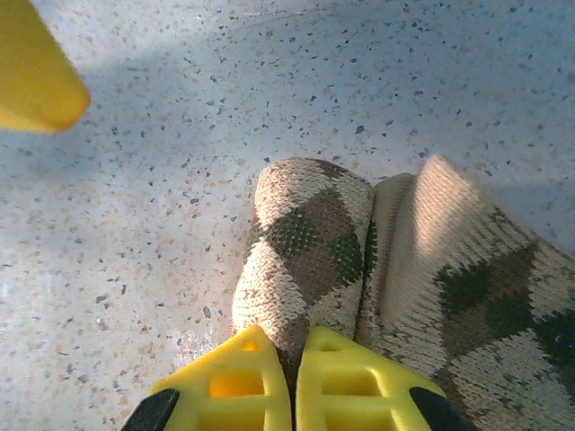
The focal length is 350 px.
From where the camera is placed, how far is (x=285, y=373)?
2.75 inches

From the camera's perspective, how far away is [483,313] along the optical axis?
87 mm

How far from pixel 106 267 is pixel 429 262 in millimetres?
126

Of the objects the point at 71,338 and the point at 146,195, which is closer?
the point at 71,338

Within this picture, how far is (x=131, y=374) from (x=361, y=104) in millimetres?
138

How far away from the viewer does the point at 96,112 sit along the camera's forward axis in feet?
0.616

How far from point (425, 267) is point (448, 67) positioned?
0.100 m

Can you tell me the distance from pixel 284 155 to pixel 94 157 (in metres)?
0.099

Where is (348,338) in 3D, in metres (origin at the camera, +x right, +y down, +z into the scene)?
(0.015, 0.031, 0.090)

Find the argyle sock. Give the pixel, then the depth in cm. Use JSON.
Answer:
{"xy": [310, 238], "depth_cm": 9.0}

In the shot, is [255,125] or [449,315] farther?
[255,125]

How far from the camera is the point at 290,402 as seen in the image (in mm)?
61

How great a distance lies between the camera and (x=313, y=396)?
0.198 ft

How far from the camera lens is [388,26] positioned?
0.533 feet

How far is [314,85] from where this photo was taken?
0.158m

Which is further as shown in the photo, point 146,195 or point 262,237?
point 146,195

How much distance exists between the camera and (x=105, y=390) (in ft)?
0.409

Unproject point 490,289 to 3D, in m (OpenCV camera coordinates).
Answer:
(0.050, 0.017, 0.086)
